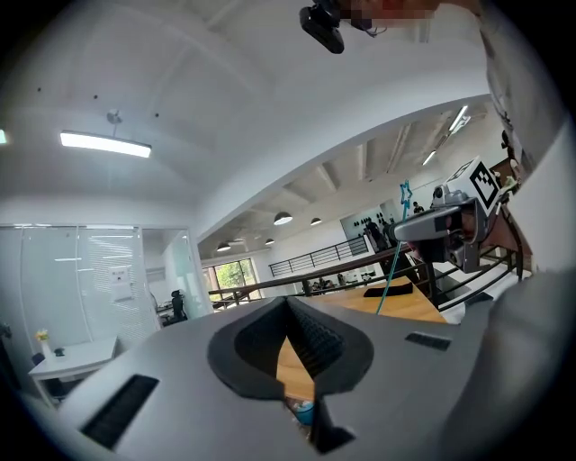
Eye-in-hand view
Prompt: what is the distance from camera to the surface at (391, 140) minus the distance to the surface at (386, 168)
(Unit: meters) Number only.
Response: -1.7

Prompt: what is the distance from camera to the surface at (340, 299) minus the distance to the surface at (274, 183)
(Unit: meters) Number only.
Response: -0.6

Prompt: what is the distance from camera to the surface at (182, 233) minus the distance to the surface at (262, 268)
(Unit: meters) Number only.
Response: -5.2

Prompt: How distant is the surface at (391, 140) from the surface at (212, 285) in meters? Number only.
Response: 8.5

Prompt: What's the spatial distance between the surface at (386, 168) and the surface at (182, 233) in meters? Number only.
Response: 7.4

